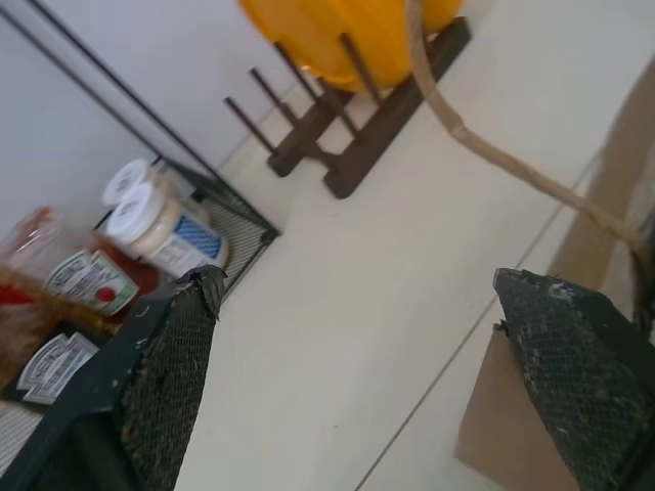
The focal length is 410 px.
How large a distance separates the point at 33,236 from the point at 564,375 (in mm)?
364

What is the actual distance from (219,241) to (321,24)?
0.21m

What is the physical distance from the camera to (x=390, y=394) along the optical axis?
9.22 inches

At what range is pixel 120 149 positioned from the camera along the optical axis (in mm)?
436

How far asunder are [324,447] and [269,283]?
147mm

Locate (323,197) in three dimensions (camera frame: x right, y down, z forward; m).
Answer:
(-0.003, -0.045, 0.368)

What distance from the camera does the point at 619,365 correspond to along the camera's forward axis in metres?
0.06

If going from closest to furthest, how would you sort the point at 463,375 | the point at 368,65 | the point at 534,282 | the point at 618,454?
the point at 618,454 → the point at 534,282 → the point at 463,375 → the point at 368,65

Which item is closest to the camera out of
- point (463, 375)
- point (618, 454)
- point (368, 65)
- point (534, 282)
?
point (618, 454)

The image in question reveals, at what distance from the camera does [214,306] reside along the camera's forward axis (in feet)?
0.32

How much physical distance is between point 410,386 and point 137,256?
27.2 centimetres

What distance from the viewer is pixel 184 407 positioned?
75 millimetres

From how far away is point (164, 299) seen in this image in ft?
0.26

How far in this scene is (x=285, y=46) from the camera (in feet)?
1.23

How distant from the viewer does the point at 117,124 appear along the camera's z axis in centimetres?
42.7

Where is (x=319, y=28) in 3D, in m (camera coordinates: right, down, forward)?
(-0.006, -0.173, 0.315)

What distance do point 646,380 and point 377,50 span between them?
302 mm

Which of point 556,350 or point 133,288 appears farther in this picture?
point 133,288

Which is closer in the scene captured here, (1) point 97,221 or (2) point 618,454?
(2) point 618,454

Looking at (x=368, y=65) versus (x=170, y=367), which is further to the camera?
(x=368, y=65)

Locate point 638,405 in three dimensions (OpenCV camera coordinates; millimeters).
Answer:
(45, 23, 58)

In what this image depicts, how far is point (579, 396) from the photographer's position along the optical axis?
69 mm
